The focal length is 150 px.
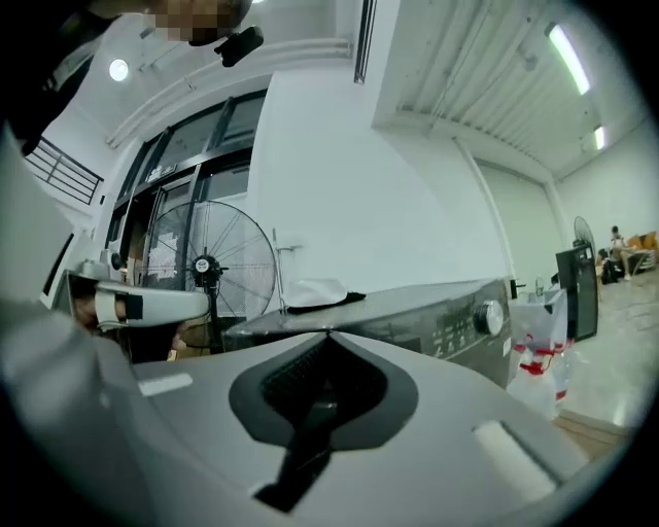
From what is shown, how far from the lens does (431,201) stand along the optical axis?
3.648ft

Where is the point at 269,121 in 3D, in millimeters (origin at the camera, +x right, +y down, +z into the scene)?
(-638, -1463, 1281)

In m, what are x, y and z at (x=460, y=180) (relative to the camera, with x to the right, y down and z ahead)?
(1.312, -0.781, 1.180)

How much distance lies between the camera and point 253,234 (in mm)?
932

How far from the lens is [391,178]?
1.140 metres

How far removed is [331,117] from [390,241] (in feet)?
4.682

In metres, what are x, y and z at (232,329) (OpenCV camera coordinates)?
(-0.166, 0.122, 0.228)

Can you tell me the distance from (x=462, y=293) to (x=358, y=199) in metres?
1.005

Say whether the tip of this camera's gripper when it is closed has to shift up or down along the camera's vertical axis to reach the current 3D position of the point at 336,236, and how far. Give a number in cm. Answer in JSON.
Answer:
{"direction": "up", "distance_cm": 20.6}

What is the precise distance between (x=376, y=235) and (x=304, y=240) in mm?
494

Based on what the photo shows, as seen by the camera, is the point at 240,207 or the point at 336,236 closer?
the point at 336,236

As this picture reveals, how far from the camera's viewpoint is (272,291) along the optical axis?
854mm

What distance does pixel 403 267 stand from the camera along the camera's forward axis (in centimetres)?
100.2

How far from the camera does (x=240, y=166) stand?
1607 mm

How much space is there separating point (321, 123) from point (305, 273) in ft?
4.871

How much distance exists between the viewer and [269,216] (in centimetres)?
105.9

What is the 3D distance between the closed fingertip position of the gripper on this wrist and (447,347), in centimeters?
23.7

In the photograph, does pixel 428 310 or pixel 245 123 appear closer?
pixel 428 310

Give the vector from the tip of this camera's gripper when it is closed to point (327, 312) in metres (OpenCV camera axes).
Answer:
(0.004, 0.068, 0.234)

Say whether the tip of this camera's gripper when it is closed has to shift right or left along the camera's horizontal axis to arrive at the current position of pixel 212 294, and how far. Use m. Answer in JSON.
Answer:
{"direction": "left", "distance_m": 0.626}

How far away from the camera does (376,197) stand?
3.610 feet

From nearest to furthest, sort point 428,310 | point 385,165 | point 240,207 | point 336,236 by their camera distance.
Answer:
1. point 428,310
2. point 336,236
3. point 385,165
4. point 240,207

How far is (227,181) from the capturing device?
1573mm

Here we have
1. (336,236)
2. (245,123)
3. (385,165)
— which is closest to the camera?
(336,236)

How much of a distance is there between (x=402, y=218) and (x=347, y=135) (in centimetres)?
95.1

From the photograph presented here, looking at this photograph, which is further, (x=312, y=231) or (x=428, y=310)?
(x=312, y=231)

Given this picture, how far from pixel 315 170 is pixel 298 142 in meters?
0.396
